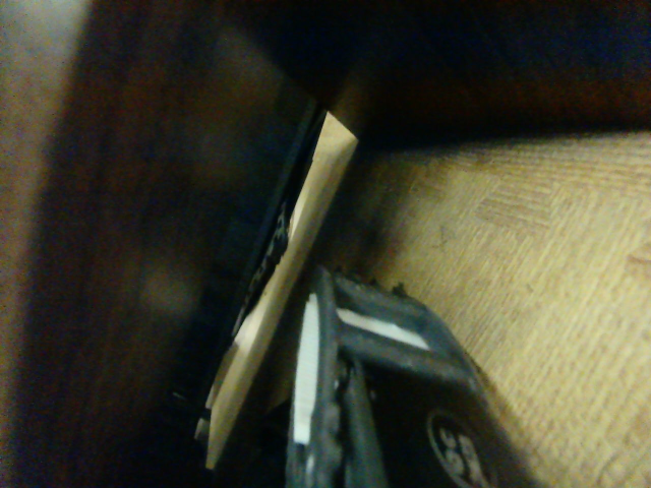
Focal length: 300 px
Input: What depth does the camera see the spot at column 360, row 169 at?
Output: Looks like 26.8 centimeters.
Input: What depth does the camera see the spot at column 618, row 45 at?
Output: Looks like 7.0 centimeters.
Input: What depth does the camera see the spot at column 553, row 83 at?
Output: Looks like 9.2 centimeters.
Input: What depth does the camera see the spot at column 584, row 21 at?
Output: Looks like 7.1 centimeters.
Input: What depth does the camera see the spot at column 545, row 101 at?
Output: Looks like 10.1 centimeters.
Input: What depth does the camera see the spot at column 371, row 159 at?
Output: Looks like 25.0 centimeters.
